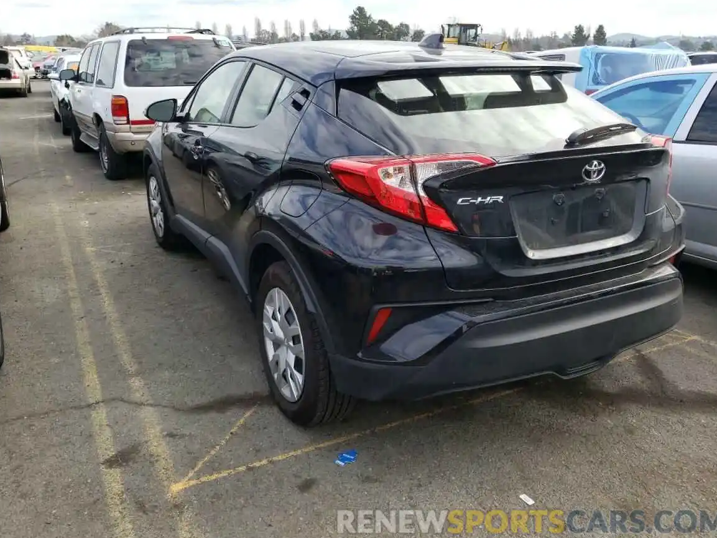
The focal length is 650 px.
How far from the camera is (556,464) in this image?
2.88 metres

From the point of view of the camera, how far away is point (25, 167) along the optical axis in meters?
10.0

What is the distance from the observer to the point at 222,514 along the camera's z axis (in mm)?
2570

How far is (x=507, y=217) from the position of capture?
2.50m

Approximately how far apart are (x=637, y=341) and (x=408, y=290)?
1106mm

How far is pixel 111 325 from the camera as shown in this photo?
4291 millimetres

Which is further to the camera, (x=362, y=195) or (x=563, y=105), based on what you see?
(x=563, y=105)

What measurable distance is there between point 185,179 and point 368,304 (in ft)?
8.26

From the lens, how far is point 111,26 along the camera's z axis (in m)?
70.7

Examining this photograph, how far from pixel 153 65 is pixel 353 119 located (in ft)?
20.8

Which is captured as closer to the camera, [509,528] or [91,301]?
[509,528]

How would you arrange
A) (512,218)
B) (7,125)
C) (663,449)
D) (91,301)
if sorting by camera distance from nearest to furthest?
1. (512,218)
2. (663,449)
3. (91,301)
4. (7,125)

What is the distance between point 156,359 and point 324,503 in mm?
1632

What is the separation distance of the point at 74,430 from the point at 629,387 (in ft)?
9.27

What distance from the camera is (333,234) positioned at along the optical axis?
257 cm

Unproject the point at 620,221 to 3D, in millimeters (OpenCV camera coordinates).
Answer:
(1115, -202, 2802)

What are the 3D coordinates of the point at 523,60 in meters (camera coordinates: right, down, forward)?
(0.81, -1.03, 3.21)

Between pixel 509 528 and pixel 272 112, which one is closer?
pixel 509 528

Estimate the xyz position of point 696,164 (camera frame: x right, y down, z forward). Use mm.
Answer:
(2282, -707, 4447)

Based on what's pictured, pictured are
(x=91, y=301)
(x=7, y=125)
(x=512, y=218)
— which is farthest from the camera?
(x=7, y=125)

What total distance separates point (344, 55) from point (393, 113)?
600 mm

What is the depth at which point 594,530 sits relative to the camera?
2.51m

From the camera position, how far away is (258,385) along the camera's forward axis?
11.7 feet
